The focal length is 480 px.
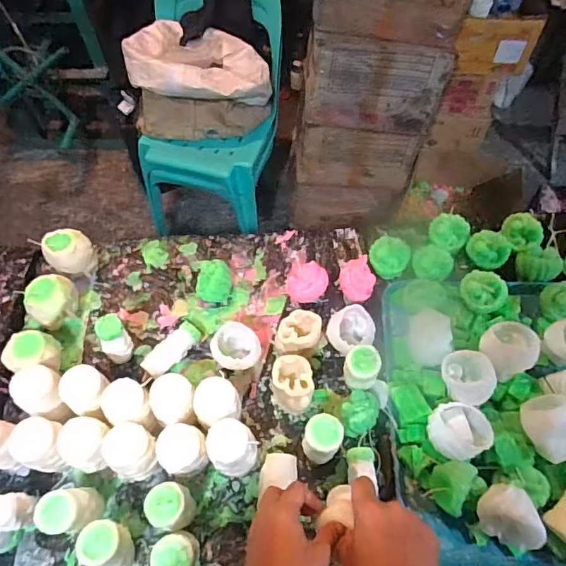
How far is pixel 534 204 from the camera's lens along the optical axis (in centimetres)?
139.9

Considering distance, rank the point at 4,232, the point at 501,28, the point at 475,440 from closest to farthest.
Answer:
1. the point at 475,440
2. the point at 501,28
3. the point at 4,232

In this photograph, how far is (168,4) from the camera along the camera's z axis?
130.3 cm

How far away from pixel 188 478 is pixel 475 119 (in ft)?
4.337

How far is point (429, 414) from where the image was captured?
691 mm

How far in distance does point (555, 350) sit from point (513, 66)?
964 millimetres

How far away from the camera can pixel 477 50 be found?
1.317 meters

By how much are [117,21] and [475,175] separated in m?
1.428

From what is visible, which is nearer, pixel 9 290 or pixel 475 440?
pixel 475 440

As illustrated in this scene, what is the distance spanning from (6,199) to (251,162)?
1.034m

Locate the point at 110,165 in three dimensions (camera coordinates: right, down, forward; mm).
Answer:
(-654, -447, 1808)

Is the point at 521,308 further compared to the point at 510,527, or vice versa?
the point at 521,308

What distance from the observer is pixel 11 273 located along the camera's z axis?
2.836ft

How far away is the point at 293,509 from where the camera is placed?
50.1cm

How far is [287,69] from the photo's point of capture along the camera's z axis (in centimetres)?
191.3

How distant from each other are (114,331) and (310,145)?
85.9cm

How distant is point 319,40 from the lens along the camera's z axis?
1.188 metres

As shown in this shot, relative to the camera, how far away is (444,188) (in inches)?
64.73

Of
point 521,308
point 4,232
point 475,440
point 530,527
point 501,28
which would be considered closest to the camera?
point 530,527

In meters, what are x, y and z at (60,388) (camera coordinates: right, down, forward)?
(-0.309, 0.147, 0.661)

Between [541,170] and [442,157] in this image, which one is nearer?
[442,157]

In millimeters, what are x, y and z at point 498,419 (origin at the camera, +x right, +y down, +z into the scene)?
(313, 198, 692)

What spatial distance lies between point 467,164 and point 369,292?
3.239ft
